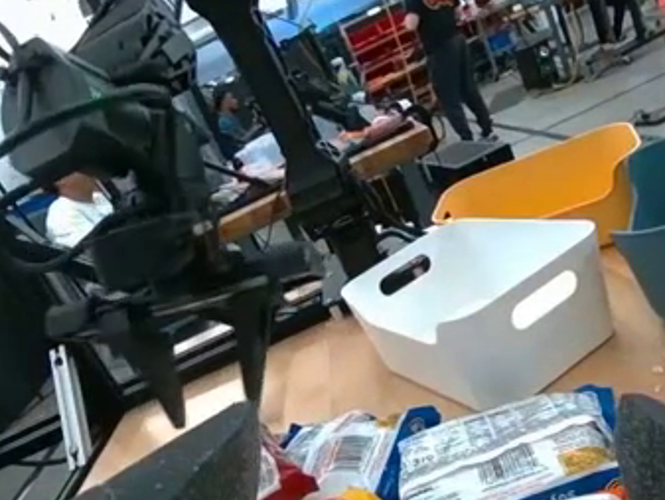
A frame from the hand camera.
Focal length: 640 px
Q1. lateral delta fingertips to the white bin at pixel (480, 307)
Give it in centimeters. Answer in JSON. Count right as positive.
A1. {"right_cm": 6}

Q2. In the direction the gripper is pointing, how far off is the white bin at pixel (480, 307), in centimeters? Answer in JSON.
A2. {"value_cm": 29}

